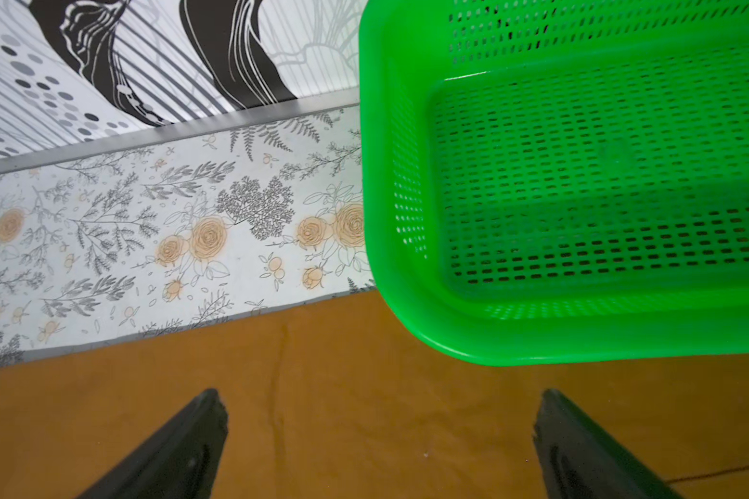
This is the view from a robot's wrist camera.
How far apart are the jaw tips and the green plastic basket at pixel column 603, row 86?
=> approximately 12.4 in
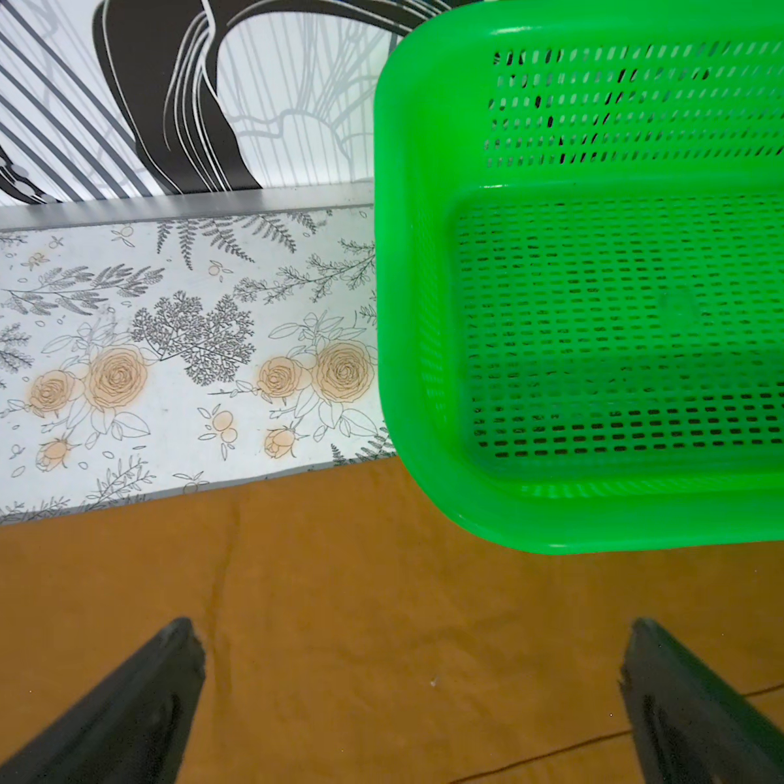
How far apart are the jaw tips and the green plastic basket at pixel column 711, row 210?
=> approximately 13.7 in
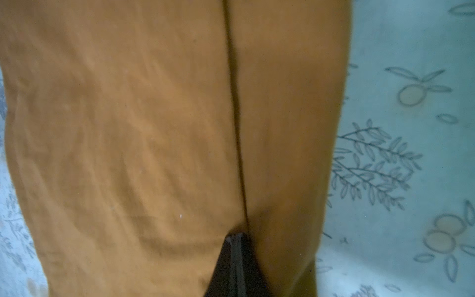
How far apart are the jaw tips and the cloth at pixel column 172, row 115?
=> approximately 3.0 in
